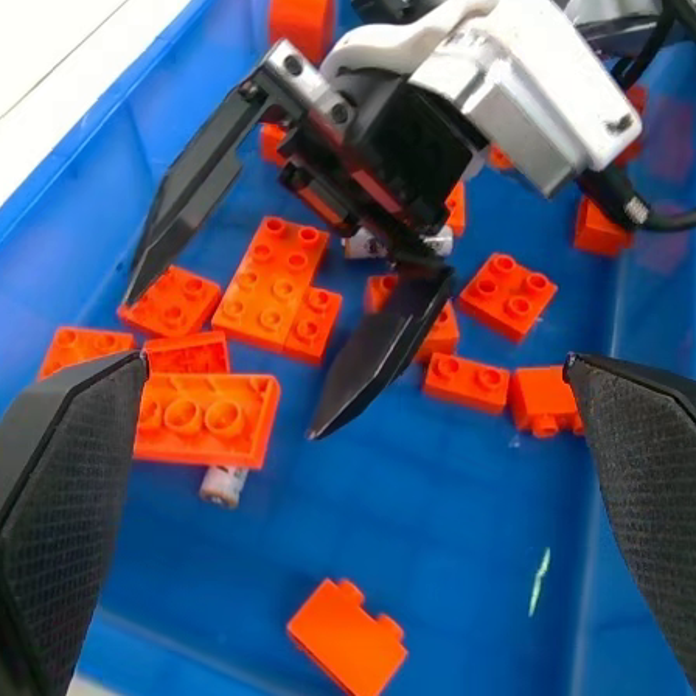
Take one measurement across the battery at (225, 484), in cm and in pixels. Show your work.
Actual size ≈ 1.3 cm
Edge pixels: (203, 477), (242, 490)
Size in pixels = √((242 − 203)² + (490 − 477)²) = 41 px
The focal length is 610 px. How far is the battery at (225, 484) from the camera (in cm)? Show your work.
Depth = focal length × actual size / size in pixels = 610 × 1.3 / 41 = 19.3 cm
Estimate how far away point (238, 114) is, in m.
0.173
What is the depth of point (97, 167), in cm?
22.8
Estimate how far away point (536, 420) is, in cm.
21.2
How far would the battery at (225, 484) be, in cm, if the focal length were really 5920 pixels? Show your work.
Depth = focal length × actual size / size in pixels = 5920 × 1.3 / 41 = 187.7 cm
